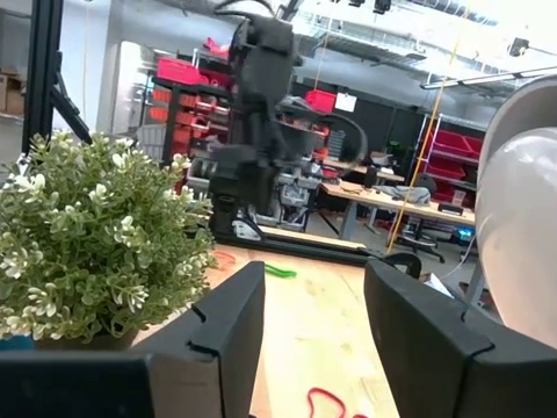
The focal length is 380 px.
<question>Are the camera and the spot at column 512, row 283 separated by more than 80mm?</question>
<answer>Yes.</answer>
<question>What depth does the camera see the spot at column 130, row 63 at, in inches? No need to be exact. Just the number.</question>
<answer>174</answer>
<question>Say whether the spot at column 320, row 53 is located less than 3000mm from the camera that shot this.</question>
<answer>No.</answer>
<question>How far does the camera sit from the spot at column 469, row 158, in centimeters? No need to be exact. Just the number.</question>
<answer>493</answer>
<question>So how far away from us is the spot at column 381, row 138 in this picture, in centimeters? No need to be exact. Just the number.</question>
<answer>474</answer>
